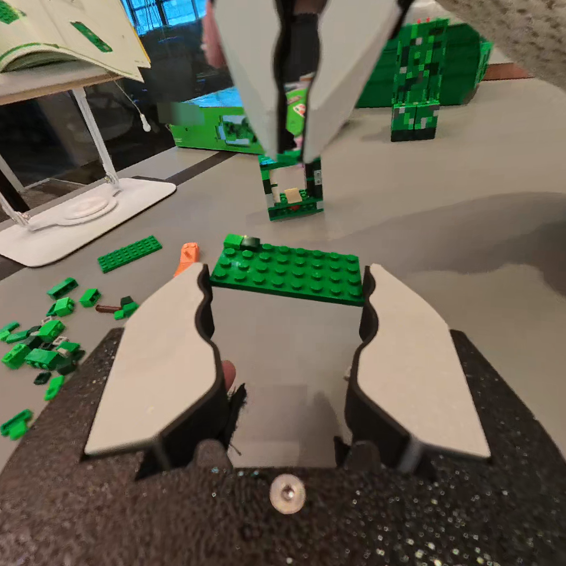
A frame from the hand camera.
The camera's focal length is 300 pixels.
(1) Which is further off, the spot at (82, 198) or the spot at (448, 333)?
Solution: the spot at (82, 198)
(2) Which is further off, the spot at (243, 92) or the spot at (491, 227)?
Solution: the spot at (491, 227)
(3) Which is further off, the spot at (150, 323) or the spot at (240, 215)?
Solution: the spot at (240, 215)
(4) Taking depth into account, what's the distance between the spot at (448, 333) and the spot at (491, 227)?
Solution: 25.2 centimeters
(5) Give the depth of the spot at (474, 24) relative to the camera.
Solution: 19.8 centimeters
(6) Length of the straight line joining the spot at (150, 323) and the spot at (474, 24)?
Solution: 26.9 centimeters
